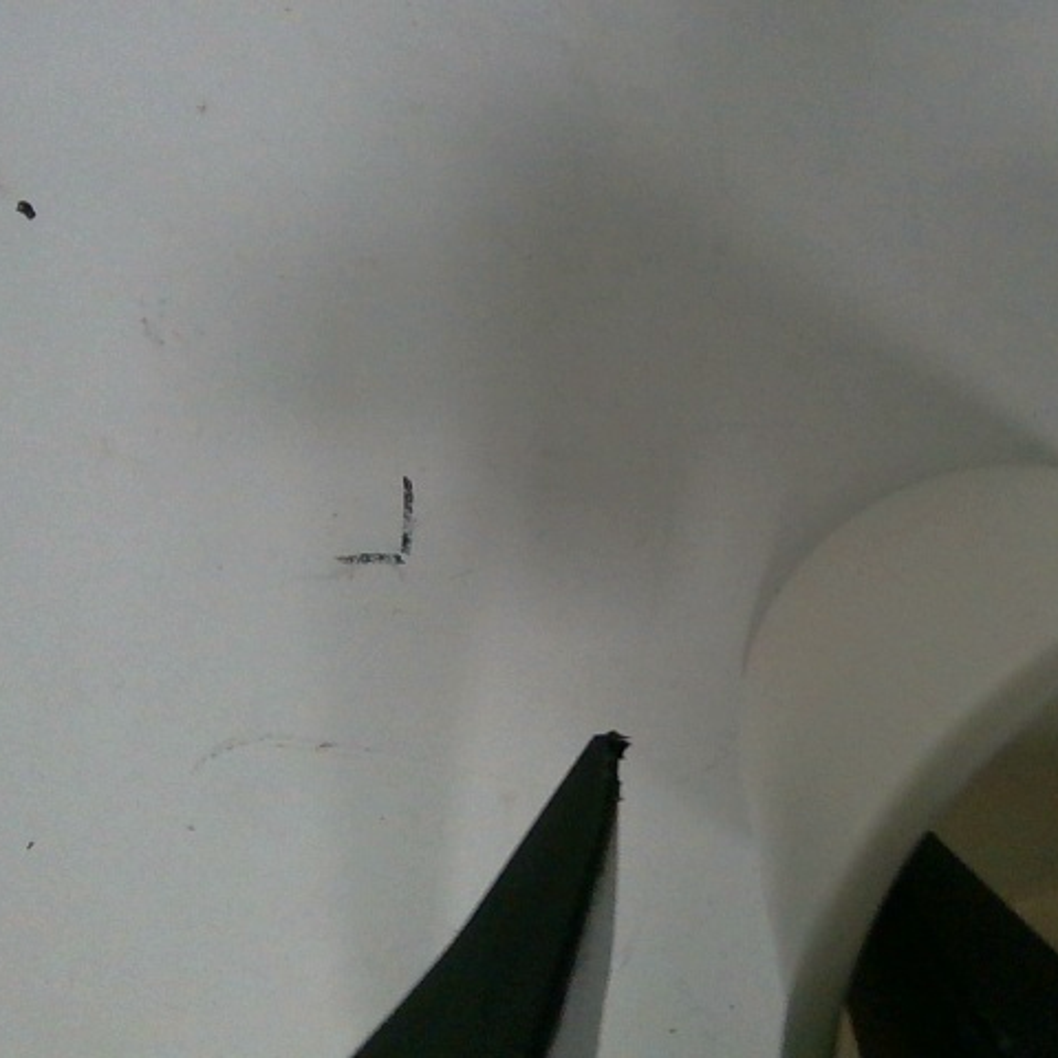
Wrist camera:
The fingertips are 1.9 inches off the work surface.
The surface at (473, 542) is 0.0 inches above the work surface.
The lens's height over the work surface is 5.8 inches.
